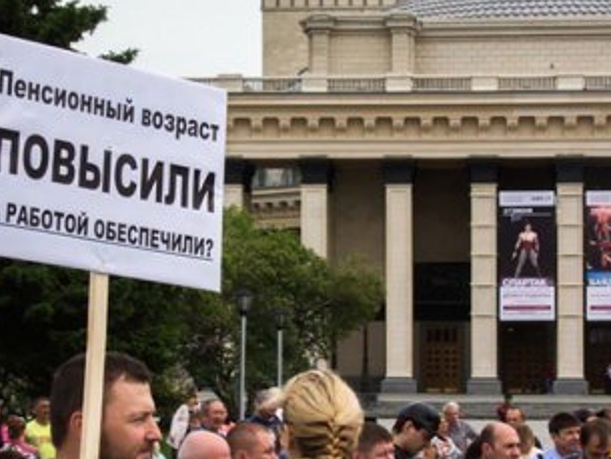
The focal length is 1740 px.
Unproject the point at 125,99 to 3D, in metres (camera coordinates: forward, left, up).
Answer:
(5.29, 0.55, 0.39)

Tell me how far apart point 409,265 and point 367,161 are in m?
4.80

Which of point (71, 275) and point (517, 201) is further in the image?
point (517, 201)

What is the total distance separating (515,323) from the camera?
7779cm

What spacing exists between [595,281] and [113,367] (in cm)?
6432

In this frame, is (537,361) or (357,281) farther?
(537,361)

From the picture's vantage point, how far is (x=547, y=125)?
72547 millimetres

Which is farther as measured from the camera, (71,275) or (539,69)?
(539,69)

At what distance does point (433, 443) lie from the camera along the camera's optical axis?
552 inches

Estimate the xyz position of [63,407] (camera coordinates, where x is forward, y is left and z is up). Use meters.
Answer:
(5.11, 0.71, -0.52)

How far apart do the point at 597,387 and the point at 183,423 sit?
57568mm

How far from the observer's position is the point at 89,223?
17.1 feet

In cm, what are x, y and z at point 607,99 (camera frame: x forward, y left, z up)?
(7201, -1247, 537)

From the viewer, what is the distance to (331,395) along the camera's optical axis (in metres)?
5.22

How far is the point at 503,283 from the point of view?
68215 millimetres

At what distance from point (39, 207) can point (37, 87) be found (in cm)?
35

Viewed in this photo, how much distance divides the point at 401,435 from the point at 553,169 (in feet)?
207

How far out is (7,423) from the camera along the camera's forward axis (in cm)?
1823

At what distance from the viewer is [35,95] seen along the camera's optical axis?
5.11 metres

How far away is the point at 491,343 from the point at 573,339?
132 inches

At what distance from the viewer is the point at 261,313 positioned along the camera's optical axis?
179 ft

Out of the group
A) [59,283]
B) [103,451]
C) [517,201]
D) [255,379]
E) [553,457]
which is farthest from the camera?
[517,201]

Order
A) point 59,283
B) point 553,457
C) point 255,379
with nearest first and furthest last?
point 553,457 < point 59,283 < point 255,379
